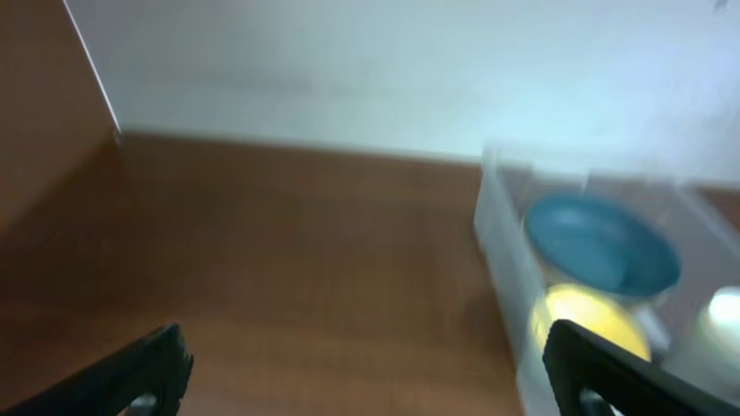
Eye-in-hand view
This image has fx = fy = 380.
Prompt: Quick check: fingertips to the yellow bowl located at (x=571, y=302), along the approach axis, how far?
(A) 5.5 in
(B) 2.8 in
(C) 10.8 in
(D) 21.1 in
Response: (C)

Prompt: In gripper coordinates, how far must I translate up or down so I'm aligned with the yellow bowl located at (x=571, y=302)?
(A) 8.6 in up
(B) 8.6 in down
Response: (B)

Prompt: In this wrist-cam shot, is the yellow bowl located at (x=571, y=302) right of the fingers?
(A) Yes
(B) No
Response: (A)

